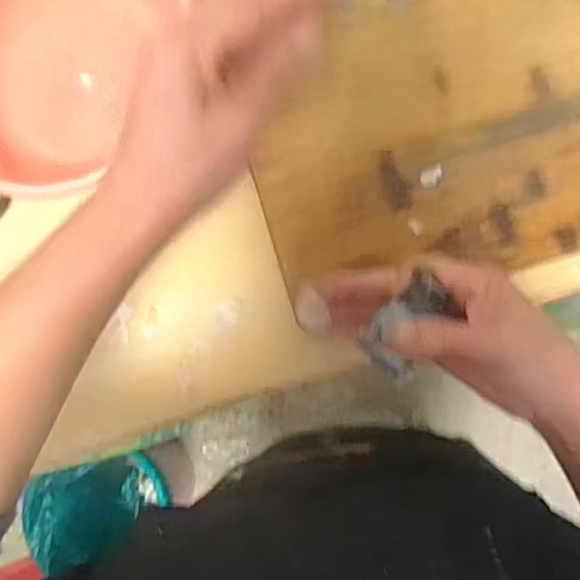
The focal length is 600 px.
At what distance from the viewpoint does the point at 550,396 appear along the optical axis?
308mm

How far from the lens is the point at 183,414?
453 millimetres

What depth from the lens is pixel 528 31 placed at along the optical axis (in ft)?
1.35

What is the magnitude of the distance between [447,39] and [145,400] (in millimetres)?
343

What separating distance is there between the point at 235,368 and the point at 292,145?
0.17 meters

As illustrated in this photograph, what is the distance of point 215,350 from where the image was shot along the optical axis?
454 mm

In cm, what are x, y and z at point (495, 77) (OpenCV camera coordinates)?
(14.2, -14.6, 41.3)

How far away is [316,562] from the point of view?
252mm

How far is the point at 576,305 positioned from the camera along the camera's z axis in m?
0.69

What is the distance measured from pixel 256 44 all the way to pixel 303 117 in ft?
0.59

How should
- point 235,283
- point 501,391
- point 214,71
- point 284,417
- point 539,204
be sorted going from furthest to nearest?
point 284,417
point 235,283
point 539,204
point 501,391
point 214,71

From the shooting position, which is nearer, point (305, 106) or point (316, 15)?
point (316, 15)

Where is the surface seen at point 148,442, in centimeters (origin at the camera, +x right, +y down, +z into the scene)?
(-24.2, 26.1, 102.2)

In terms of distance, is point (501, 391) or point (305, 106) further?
point (305, 106)

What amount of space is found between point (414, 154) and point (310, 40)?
0.18 meters

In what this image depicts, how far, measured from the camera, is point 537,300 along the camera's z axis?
410mm

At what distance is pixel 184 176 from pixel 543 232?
25.7 centimetres

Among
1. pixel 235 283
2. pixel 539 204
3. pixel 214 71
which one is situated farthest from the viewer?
pixel 235 283

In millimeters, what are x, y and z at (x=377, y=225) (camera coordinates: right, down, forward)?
(61, -45, 417)

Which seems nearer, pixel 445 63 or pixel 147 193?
pixel 147 193

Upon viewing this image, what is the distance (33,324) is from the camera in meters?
0.26

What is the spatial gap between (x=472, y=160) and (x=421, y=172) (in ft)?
0.12

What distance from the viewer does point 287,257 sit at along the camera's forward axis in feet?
1.40
